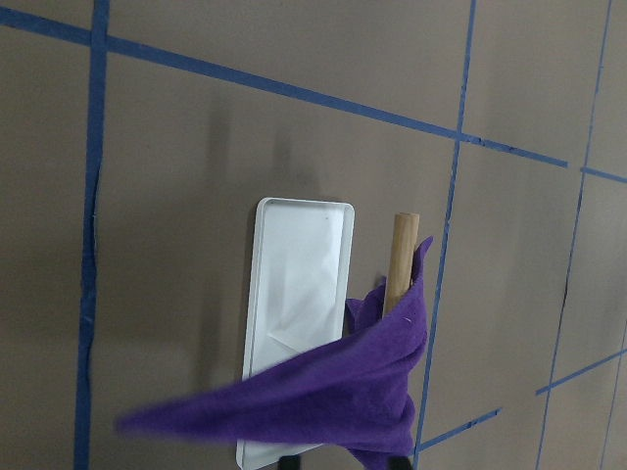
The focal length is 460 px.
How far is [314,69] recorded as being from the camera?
0.40 meters

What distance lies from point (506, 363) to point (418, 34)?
0.51 m

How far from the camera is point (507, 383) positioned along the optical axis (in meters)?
0.73

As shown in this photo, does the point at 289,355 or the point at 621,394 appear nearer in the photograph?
the point at 289,355

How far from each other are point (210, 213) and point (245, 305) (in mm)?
86

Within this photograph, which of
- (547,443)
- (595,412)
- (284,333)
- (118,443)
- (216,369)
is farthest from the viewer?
(595,412)

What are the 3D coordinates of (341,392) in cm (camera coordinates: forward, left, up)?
(32.3, -1.9, -10.9)

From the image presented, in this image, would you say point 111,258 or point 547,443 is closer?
point 111,258

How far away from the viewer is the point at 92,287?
1.012ft

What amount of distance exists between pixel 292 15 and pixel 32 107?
0.696 feet

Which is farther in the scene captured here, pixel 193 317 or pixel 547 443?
pixel 547 443

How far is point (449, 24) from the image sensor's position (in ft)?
1.67

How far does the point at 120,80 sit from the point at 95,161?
2.19 inches

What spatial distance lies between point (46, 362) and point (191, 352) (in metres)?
0.10

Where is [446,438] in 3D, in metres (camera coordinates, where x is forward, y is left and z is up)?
(0.633, -0.184, -0.279)

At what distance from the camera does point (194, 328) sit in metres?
0.36

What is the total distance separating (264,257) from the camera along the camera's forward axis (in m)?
0.39

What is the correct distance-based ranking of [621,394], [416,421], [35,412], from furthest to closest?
1. [621,394]
2. [416,421]
3. [35,412]

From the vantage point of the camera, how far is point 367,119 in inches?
17.69

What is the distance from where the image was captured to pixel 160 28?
31.2 centimetres

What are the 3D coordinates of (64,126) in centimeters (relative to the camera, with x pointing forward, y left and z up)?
(28.3, 15.6, 6.9)

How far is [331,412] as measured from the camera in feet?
1.06

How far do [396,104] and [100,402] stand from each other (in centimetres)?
37.9
